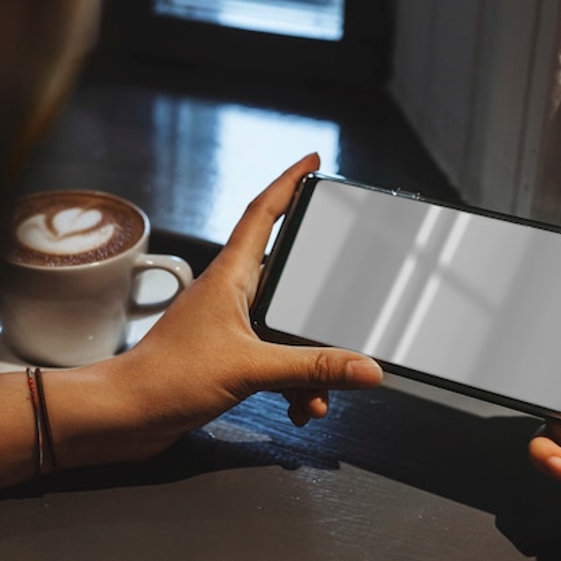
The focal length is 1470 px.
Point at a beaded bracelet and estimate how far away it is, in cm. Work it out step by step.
Position in the image: (41, 423)
Endpoints: (32, 367), (41, 475)
Size in pixels = sqrt((41 - 32)^2 + (475 - 367)^2) = 108 px
Actual size ≈ 5.2 cm
Depth = focal length * actual size / size in pixels = 1470 * 5.2 / 108 = 70.8 cm
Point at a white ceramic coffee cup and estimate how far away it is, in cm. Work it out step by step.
Position in the image: (77, 293)
Endpoints: (2, 326), (178, 257)
Size in pixels = sqrt((178 - 2)^2 + (326 - 257)^2) = 189 px
Actual size ≈ 9.6 cm
Depth = focal length * actual size / size in pixels = 1470 * 9.6 / 189 = 74.7 cm
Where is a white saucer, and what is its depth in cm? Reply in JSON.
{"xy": [4, 357], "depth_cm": 76.7}
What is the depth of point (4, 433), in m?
0.702
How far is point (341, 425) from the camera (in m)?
0.767
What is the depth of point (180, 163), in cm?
99.7
